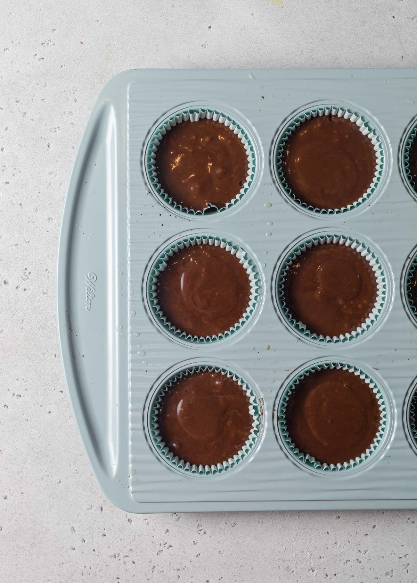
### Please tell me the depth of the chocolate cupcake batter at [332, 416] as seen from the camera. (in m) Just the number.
0.351

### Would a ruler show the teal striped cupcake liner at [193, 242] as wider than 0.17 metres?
no

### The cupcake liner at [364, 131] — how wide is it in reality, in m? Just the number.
0.066

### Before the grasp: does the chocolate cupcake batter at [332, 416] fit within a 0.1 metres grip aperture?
yes

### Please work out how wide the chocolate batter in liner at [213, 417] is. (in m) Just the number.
0.067

